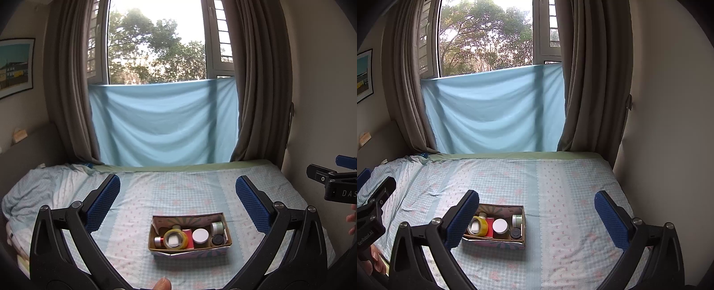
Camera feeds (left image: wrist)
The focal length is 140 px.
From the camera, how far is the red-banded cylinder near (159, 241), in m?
About 0.444 m.

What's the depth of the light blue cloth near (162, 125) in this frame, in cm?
About 113.6 cm.

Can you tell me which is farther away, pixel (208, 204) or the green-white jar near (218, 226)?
Pixel (208, 204).

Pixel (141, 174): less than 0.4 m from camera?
No.

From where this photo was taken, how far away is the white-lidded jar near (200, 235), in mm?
About 460 mm.

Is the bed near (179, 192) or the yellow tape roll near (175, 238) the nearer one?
The yellow tape roll.

